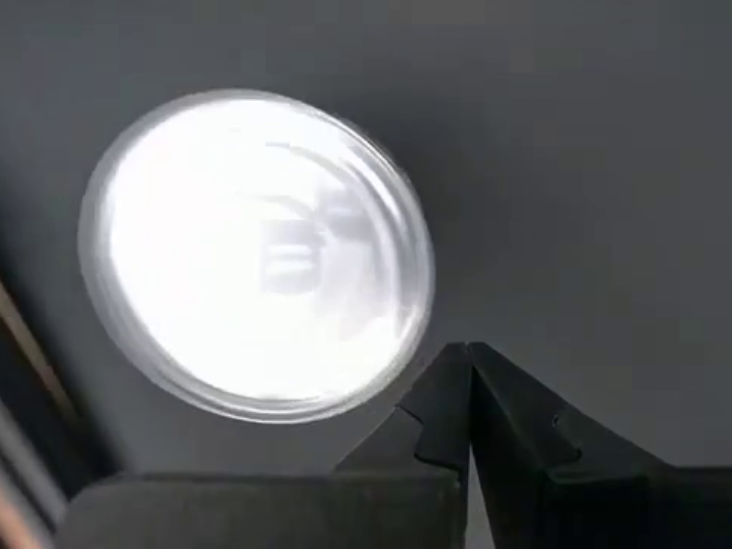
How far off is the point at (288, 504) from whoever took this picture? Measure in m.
About 0.035m
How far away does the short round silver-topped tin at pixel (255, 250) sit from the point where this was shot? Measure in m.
About 0.131m
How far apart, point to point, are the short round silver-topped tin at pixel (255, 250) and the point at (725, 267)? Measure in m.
About 0.145m
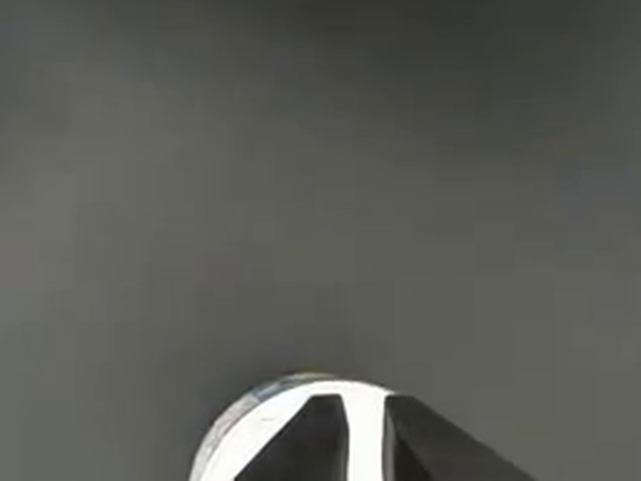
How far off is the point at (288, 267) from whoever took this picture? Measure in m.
About 0.279m
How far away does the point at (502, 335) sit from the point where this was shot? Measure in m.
About 0.297m
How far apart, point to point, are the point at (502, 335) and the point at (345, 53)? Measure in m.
About 0.115m
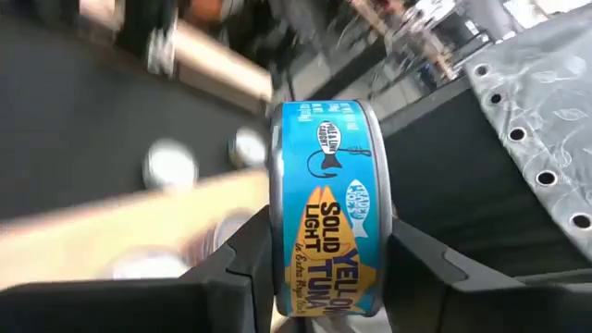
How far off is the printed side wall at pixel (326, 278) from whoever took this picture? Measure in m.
About 0.085m
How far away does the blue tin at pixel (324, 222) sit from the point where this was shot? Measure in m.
About 0.082m
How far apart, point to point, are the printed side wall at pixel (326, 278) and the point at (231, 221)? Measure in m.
About 0.236m
